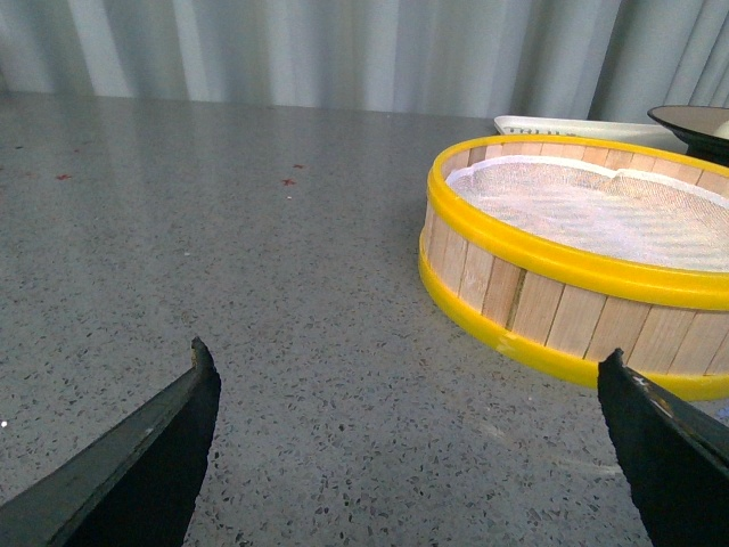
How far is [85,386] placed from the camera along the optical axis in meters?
0.20

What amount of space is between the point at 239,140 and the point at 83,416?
43.3cm

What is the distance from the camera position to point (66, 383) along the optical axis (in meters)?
0.20

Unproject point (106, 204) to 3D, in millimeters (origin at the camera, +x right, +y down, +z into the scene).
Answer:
(-215, -63, 376)

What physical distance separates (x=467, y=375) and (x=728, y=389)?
0.392 ft

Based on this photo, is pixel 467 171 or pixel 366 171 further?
pixel 366 171

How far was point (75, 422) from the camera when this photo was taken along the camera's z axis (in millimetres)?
187

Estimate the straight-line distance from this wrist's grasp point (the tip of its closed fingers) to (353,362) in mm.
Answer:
125

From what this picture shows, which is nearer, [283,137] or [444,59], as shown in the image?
[283,137]

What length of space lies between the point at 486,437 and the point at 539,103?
2.161 feet

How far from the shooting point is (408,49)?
2.225ft

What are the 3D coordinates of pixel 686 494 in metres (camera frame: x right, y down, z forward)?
(0.054, 0.036, 0.076)

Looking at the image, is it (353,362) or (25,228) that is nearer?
(353,362)

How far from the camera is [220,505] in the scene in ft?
0.52

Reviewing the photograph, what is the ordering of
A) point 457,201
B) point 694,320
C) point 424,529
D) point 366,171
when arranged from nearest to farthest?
1. point 424,529
2. point 694,320
3. point 457,201
4. point 366,171

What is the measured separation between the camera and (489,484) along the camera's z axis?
0.559 feet

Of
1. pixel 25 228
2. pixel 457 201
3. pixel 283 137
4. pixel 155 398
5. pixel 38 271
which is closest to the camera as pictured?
pixel 155 398

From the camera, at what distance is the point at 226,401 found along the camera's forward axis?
0.20 m

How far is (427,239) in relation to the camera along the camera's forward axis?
0.921 feet

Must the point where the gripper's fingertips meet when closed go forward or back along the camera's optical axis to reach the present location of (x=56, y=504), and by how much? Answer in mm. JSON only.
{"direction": "back", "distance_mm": 41}

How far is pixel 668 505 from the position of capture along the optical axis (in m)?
0.08

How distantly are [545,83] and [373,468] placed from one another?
694mm

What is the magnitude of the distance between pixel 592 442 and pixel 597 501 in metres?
0.03

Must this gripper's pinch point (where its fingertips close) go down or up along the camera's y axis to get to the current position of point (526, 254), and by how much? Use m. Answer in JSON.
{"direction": "up", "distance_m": 0.033}

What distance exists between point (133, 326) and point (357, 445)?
14.0 cm

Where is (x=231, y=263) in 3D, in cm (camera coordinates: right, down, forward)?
(-8.8, -1.1, 30.2)

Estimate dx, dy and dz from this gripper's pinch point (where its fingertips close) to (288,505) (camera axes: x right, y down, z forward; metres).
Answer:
(-0.036, 0.058, 0.059)
